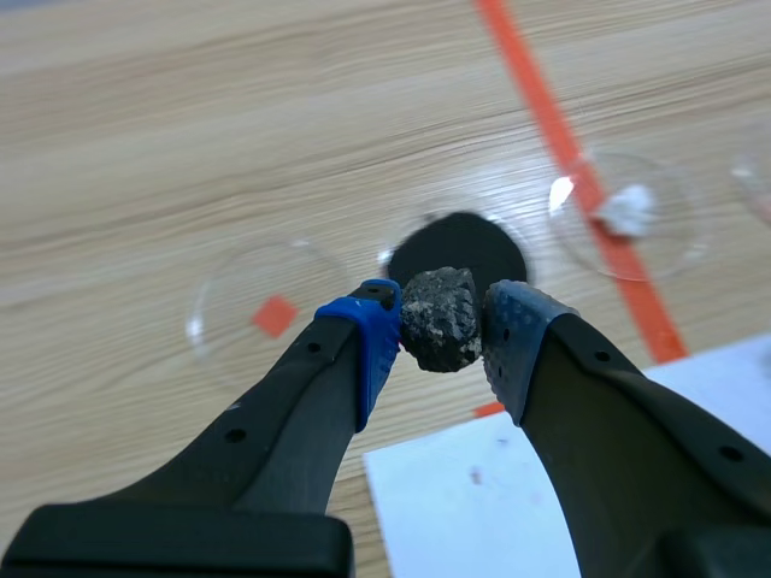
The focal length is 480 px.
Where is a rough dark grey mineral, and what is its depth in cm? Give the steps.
Location: (440, 304)
Edges: (401, 319), (480, 319)
Span in the image = 480 - 401 = 79 px
True span: about 2.2 cm
Distance from the camera = focal length * true span / span in the image = 480 * 2.2 / 79 = 13.4 cm
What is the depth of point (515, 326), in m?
0.122
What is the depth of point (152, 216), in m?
0.288
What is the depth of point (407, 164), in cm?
30.3
